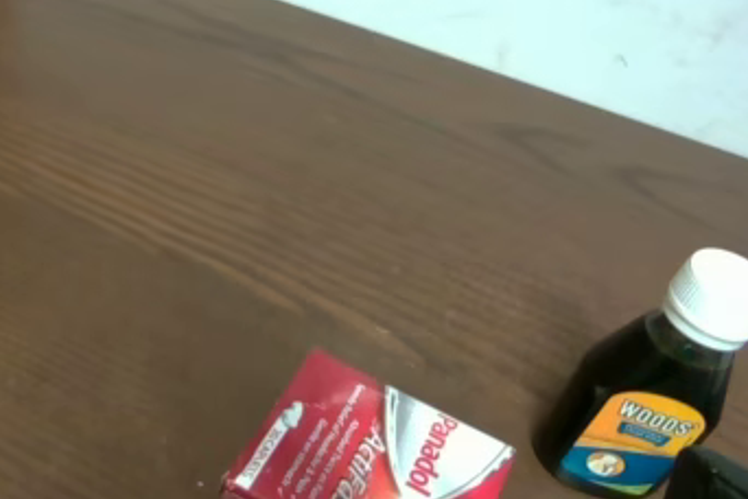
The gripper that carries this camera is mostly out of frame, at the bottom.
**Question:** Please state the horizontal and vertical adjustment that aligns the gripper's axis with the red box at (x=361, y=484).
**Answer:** The alignment correction needed for the red box at (x=361, y=484) in the end effector's frame is 0.018 meters right and 0.109 meters down.

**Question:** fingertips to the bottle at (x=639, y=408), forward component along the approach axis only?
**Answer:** Around 0.135 meters forward.

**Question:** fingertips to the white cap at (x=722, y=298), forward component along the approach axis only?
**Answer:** Around 0.128 meters forward.

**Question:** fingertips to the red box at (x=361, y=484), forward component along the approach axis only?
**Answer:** Around 0.109 meters forward.

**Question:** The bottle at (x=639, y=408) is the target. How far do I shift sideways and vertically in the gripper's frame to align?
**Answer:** In gripper coordinates, pointing the fingers straight at the bottle at (x=639, y=408) calls for a shift of 0.121 meters right and 0.098 meters down.

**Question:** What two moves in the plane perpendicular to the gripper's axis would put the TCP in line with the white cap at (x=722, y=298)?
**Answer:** The in-plane displacement from the gripper axis to the white cap at (x=722, y=298) amounts to 0.135 meters right and 0.047 meters down.

